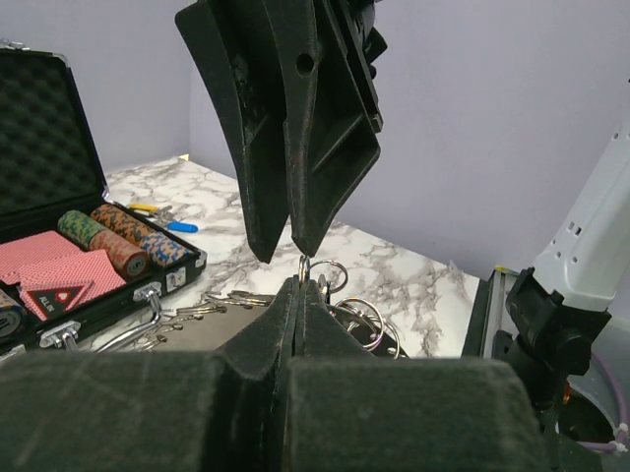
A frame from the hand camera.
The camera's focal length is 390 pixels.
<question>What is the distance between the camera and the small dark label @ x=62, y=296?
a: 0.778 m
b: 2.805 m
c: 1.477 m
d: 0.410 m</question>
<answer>d</answer>
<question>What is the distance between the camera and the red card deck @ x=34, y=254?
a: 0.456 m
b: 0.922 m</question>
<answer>a</answer>
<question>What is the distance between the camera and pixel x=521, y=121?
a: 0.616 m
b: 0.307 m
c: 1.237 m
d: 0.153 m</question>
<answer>a</answer>
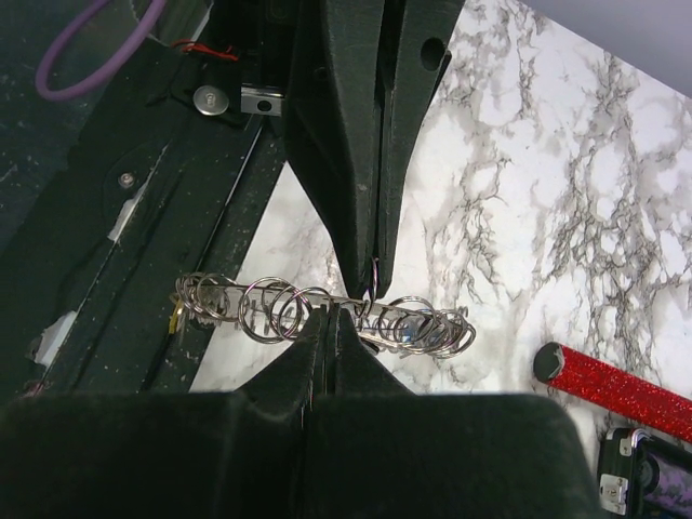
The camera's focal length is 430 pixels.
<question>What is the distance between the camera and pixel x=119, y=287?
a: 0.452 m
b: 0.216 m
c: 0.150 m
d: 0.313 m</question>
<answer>d</answer>
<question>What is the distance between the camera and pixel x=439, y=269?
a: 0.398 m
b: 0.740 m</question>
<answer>a</answer>
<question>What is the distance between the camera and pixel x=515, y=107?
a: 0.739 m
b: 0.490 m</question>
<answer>b</answer>
